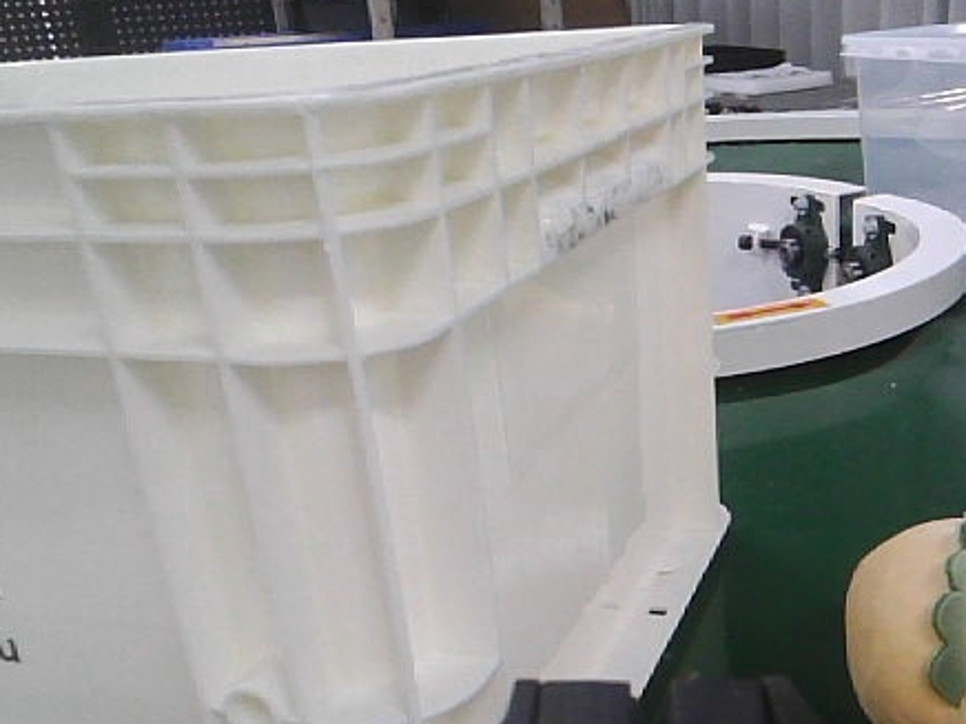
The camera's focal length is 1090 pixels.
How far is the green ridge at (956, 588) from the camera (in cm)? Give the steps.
Physical span ≈ 6.0 cm
Edges: (948, 702), (962, 516)
Span in the image = √((962 - 948)² + (702 - 516)²) = 187 px
Distance = focal length · physical span / span in the image = 1090 · 6.0 / 187 = 35.0 cm
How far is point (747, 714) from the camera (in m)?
0.103
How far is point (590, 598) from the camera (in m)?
0.409
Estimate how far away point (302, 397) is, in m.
0.230
